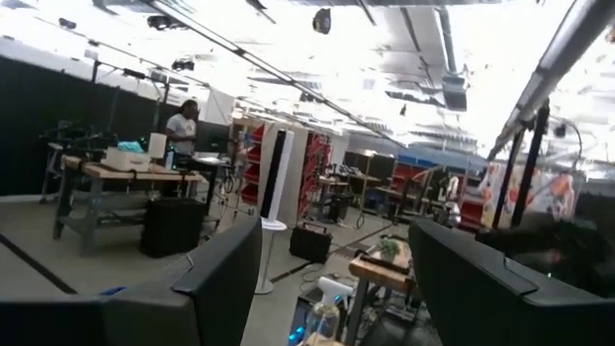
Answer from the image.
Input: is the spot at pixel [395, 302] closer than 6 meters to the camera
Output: yes
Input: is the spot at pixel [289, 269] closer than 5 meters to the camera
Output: yes
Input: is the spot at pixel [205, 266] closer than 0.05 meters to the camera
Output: no
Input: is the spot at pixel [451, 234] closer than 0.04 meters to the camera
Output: no
